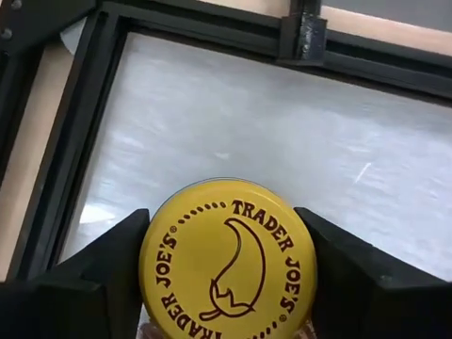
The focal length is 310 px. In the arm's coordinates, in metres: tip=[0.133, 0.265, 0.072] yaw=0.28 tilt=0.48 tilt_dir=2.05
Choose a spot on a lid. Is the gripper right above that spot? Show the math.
Lid: pixel (229, 254)
Spot straight below the gripper: (220, 225)
Offset right in the picture ~ 0.003 m
Offset up in the picture ~ -0.005 m
Picture right, in the arm's axes = (cos(yaw), sin(yaw)) = (cos(0.28), sin(0.28)) = (0.961, 0.276)
Picture up, in the arm's axes = (-sin(yaw), cos(yaw)) = (-0.276, 0.961)
Move = offset right * picture right + offset up * picture up = 0.003 * (0.961, 0.276) + (-0.005) * (-0.276, 0.961) = (0.004, -0.004) m
Target = tip + move = (0.133, 0.265) + (0.004, -0.004) = (0.137, 0.261) m
Length of the move = sqrt(0.004**2 + (-0.004)**2) = 0.006 m
Lined up (within 0.02 m)? 0.006 < 0.02, so yes
